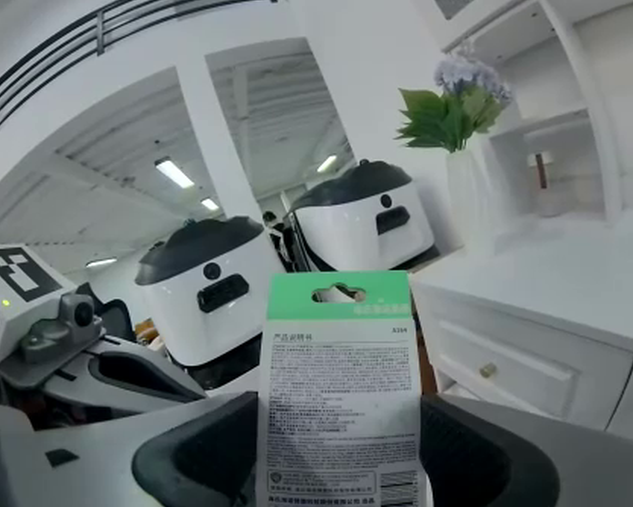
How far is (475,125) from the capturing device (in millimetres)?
325

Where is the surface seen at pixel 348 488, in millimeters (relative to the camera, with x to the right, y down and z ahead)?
(9, 87, 60)

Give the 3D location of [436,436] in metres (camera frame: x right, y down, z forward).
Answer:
(0.040, 0.062, 0.057)

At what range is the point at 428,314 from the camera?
41.7 centimetres

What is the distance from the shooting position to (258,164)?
389.8 centimetres

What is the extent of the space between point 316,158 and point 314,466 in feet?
14.193

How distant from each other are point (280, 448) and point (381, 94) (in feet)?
4.432

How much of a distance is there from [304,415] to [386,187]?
0.867 metres

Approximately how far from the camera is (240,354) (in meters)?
0.698

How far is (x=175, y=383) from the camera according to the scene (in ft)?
0.467

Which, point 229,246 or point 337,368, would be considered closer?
point 337,368

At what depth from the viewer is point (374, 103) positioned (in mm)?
1116

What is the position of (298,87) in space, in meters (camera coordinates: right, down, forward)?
(-0.234, -1.806, 2.281)

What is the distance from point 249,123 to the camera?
2.641 meters

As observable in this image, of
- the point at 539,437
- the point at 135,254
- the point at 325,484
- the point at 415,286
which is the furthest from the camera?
the point at 135,254

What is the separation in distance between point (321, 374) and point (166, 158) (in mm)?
2859

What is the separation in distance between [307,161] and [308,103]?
1.393 m

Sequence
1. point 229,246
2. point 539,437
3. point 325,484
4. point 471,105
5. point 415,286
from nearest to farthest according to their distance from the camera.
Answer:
point 539,437
point 325,484
point 471,105
point 415,286
point 229,246

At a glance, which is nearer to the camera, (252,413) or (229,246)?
(252,413)

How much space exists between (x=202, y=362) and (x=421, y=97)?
85.8 cm

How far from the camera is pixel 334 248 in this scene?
2.796ft

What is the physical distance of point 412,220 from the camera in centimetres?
87.2

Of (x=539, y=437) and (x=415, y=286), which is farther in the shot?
(x=415, y=286)
